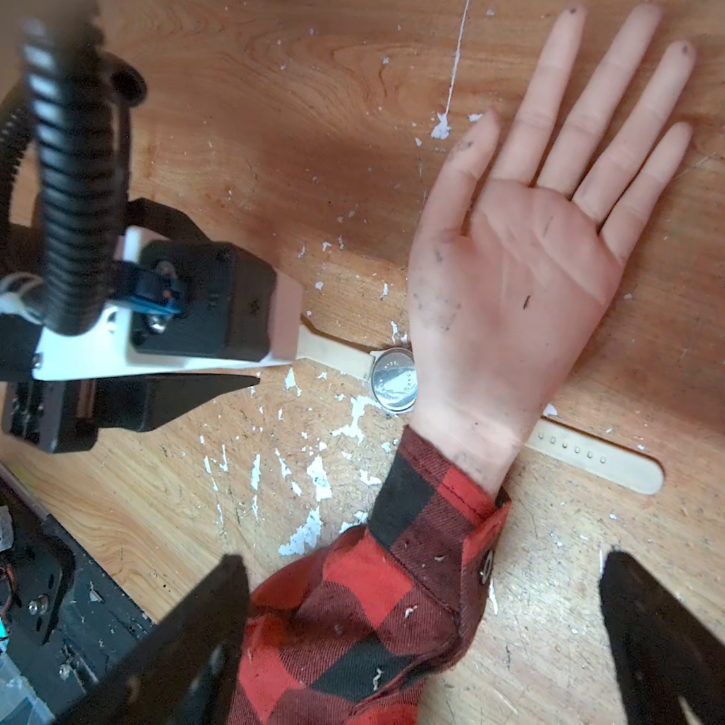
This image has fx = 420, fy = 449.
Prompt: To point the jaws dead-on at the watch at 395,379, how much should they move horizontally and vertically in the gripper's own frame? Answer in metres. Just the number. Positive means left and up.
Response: +0.018, -0.034

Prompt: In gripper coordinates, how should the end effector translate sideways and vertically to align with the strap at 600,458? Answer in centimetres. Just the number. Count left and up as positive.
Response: -7.7, -4.1

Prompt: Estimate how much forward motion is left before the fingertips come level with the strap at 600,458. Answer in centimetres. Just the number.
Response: 8.4

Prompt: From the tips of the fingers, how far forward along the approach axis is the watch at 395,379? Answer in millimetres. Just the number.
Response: 134

